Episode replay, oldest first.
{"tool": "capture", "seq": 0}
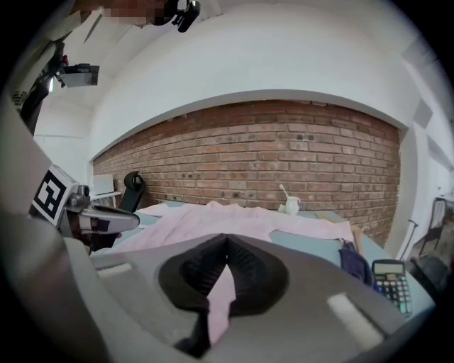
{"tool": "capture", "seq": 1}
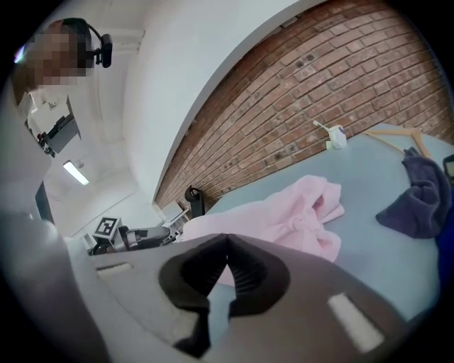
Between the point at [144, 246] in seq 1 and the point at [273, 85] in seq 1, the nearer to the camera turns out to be the point at [144, 246] in seq 1.
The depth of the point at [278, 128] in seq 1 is twenty-one inches.
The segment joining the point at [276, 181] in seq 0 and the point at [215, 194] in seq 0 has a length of sixteen inches.
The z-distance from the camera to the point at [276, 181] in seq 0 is twenty-three inches.
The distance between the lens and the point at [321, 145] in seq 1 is seventeen inches.
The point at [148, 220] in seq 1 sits one hundred nineteen inches from the camera.
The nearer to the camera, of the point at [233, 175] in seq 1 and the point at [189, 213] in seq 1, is the point at [233, 175] in seq 1.
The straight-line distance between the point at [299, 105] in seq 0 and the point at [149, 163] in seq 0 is fifty inches.
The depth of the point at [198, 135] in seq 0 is twenty-eight inches.
